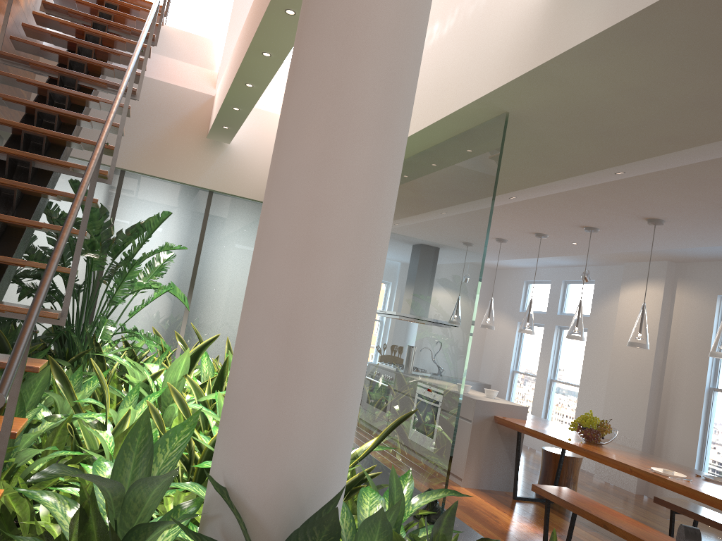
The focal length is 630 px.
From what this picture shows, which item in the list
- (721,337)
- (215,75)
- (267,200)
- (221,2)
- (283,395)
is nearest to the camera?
(283,395)

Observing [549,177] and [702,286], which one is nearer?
[549,177]

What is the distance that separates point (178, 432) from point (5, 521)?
0.75 meters

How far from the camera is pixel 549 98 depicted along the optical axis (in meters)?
2.28

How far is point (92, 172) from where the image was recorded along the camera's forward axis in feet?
7.00

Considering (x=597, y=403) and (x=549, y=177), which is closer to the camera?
(x=549, y=177)

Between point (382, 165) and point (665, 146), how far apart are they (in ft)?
5.30

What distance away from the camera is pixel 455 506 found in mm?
2024

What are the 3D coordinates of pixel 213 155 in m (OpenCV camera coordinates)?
(-1.30, -1.02, 5.52)

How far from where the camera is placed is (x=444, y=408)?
2466mm

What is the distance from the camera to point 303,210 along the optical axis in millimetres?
1414

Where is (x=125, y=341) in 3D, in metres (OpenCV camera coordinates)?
(-1.67, 0.50, 4.45)

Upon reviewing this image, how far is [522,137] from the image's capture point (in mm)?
2739

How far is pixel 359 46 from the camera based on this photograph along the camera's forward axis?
56.7 inches

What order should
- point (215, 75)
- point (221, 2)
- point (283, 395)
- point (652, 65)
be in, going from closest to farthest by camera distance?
point (283, 395) < point (652, 65) < point (215, 75) < point (221, 2)

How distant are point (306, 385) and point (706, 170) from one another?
10.0 ft

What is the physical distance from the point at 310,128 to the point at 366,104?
140mm

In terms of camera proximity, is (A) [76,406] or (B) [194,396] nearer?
(A) [76,406]

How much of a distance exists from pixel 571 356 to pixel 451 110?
7.11 m

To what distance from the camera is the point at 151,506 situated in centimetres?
145

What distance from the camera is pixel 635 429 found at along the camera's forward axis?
727cm

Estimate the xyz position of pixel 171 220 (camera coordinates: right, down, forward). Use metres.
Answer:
(-1.66, -0.44, 5.48)

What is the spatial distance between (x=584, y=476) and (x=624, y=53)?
687 centimetres
